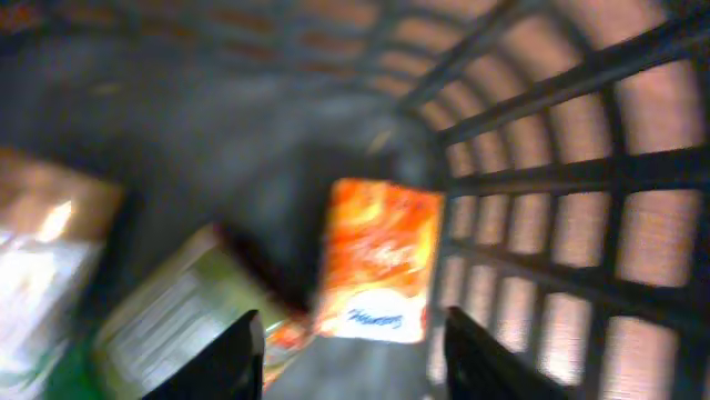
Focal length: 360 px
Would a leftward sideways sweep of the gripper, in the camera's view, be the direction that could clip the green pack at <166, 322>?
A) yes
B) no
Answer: A)
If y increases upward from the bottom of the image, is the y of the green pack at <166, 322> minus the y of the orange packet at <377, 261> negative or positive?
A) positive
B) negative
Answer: B)
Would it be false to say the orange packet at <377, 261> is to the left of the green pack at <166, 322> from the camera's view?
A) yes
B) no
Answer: A)
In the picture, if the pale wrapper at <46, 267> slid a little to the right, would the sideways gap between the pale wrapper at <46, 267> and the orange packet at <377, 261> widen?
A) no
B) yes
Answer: A)
